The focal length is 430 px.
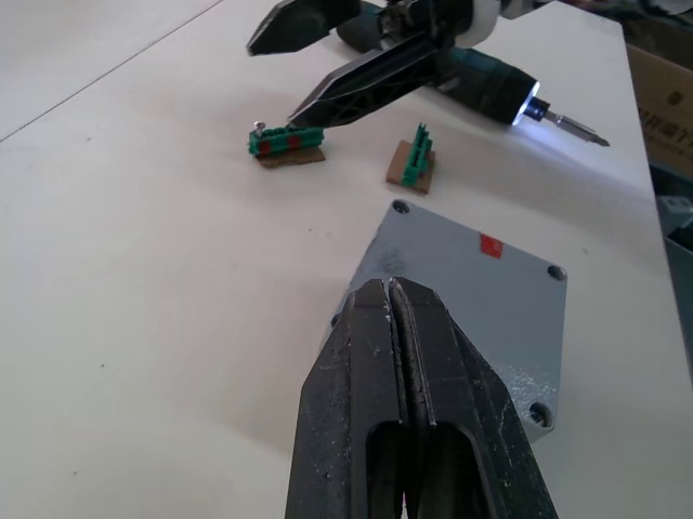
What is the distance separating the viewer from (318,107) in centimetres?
21.0

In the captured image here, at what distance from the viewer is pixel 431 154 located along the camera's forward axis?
295 mm

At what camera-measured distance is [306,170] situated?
265 mm

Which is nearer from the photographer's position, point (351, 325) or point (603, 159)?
point (351, 325)

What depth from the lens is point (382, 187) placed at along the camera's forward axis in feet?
0.88

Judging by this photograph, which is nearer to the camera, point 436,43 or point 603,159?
point 436,43

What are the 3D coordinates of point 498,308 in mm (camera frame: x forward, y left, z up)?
(164, -58, -19)

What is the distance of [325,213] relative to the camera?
24.6 cm

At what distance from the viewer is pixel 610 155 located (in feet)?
1.14

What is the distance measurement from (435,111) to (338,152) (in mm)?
103

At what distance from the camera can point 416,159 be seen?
271 mm

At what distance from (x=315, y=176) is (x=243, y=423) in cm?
15.1

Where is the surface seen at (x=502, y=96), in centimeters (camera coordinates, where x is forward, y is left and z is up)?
(32.1, -11.8, 12.2)

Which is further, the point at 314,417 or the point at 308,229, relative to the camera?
the point at 308,229

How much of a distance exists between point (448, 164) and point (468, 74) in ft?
0.27

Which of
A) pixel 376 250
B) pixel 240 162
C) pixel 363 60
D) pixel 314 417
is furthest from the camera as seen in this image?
pixel 240 162

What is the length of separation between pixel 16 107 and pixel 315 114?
0.18 metres

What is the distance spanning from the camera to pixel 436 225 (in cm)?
17.8

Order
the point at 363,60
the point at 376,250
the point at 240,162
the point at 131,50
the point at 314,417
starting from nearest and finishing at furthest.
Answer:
the point at 314,417 → the point at 376,250 → the point at 363,60 → the point at 240,162 → the point at 131,50

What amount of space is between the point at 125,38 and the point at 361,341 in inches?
13.83

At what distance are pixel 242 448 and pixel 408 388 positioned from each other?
0.12 m

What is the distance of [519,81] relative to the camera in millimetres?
319

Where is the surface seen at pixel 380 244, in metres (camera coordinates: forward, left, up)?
(0.168, -0.013, 0.005)
